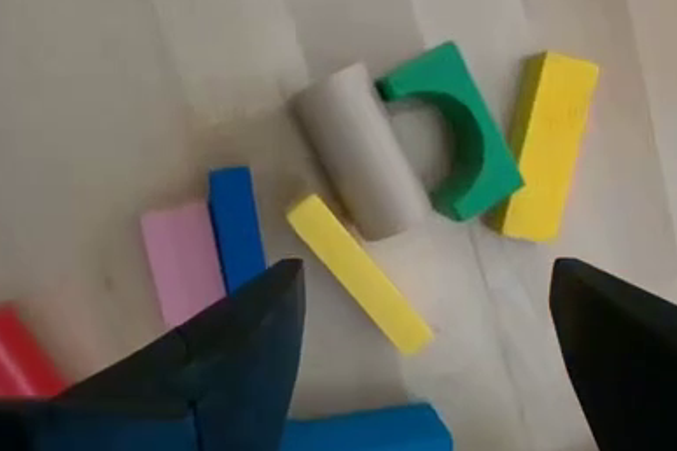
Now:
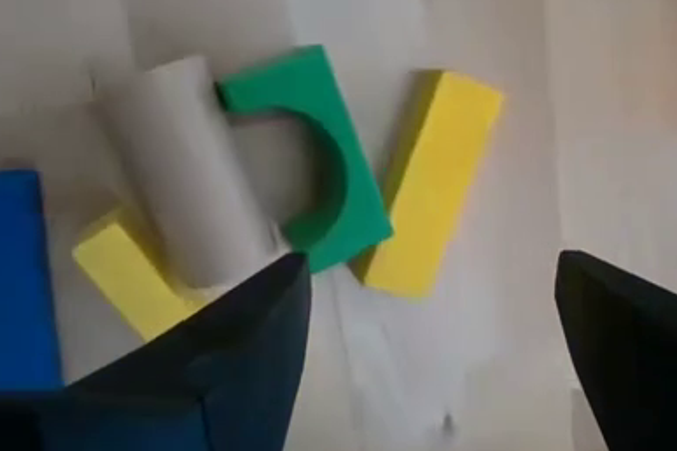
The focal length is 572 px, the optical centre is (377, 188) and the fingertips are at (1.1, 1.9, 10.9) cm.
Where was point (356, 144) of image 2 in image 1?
[488, 115]
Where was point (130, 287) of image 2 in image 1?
[328, 242]
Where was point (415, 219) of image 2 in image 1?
[539, 175]
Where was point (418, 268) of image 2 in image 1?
[545, 217]
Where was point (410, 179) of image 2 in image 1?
[529, 143]
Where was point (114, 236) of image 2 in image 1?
[313, 204]
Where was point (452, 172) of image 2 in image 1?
[565, 132]
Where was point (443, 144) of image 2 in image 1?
[553, 112]
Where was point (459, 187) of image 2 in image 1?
[572, 145]
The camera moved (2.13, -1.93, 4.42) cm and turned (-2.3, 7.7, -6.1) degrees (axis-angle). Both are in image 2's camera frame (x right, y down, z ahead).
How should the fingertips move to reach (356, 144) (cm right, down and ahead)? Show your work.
Same point in image 1: (488, 115)
Lens distortion: small
Without the rotation = (488, 115) rotated by (2.3, -7.7, 6.1) degrees = (419, 101)
Disparity in x = 419 - 356 = 63 px
Pixels from centre = 419 - 377 = 42 px
Depth = (focal length * move right - pixels from centre * move ahead) / disparity = (572 * 2.13 - 42 * 4.42) / 63 = (1218.36 - 185.64) / 63 = 1032.72 / 63 = 16.4 cm
Right of the camera = (x - centre x) * depth / focal length = (356 - 377) * 16.4 / 572 = -0.6 cm
Down from the camera = (y - centre y) * depth / focal length = (144 - 188) * 16.4 / 572 = -1.3 cm
Offset = (right, down, depth) - fingertips = (-0.6, -1.3, 16.4) - (1.1, 1.9, 10.9) = (-1.7, -3.2, 5.5) cm
If I closed now, would that point be between the fingertips? no
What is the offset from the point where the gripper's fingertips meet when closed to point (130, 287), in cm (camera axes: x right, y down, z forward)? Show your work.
Same point in image 1: (328, 242)
Lens distortion: small
Without the rotation = (328, 242) rotated by (2.3, -7.7, 6.1) degrees = (245, 210)
Disparity in x = 245 - 130 = 115 px
Pixels from centre = 245 - 377 = -132 px
Depth = (focal length * move right - pixels from centre * move ahead) / disparity = (572 * 2.13 - (-132) * 4.42) / 115 = (1218.36 - (-583.44)) / 115 = 1801.8 / 115 = 15.7 cm
Right of the camera = (x - centre x) * depth / focal length = (130 - 377) * 15.7 / 572 = -6.8 cm
Down from the camera = (y - centre y) * depth / focal length = (287 - 188) * 15.7 / 572 = 2.7 cm
Offset = (right, down, depth) - fingertips = (-6.8, 2.7, 15.7) - (1.1, 1.9, 10.9) = (-7.9, 0.8, 4.8) cm
If I closed now, would that point be between the fingertips? no
